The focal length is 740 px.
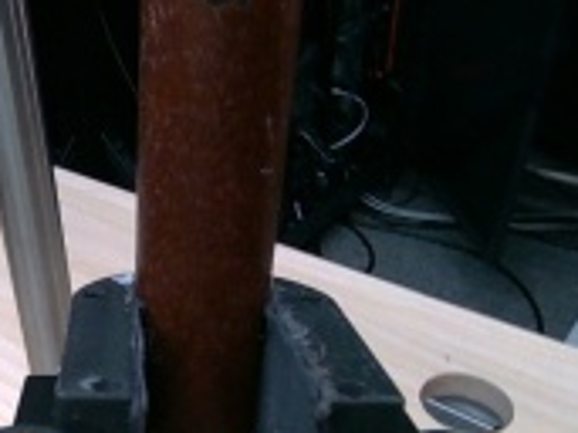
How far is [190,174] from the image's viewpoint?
0.084 meters

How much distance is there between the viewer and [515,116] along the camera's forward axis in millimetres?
1514

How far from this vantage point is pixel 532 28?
4.730ft

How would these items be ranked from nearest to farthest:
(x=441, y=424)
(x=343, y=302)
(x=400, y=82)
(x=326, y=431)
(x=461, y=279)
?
(x=326, y=431) → (x=441, y=424) → (x=343, y=302) → (x=461, y=279) → (x=400, y=82)

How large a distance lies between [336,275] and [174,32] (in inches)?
17.78

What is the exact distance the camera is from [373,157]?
1986mm

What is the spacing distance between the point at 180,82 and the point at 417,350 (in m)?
0.403

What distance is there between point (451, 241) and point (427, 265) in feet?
0.400

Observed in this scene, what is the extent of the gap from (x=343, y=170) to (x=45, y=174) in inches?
65.60

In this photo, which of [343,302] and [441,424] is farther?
[343,302]

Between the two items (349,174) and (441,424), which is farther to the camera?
(349,174)

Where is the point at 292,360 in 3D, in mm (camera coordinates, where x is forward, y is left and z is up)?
(83, 0, -16)

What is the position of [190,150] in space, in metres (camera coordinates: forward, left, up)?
(0.084, 0.011, 0.007)

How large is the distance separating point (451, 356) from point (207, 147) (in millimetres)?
402

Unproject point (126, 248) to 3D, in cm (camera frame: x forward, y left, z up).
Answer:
(54.9, 12.3, -2.4)

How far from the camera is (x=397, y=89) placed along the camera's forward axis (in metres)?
1.983

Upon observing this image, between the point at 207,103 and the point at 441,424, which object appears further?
the point at 441,424

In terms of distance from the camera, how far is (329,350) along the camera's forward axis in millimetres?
83

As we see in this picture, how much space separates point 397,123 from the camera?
203.9 cm

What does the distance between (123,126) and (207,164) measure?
1632mm

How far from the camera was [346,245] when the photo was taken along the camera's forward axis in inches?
74.36

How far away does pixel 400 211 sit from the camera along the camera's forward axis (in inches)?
78.20

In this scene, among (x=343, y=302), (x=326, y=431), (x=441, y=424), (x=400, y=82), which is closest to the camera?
(x=326, y=431)
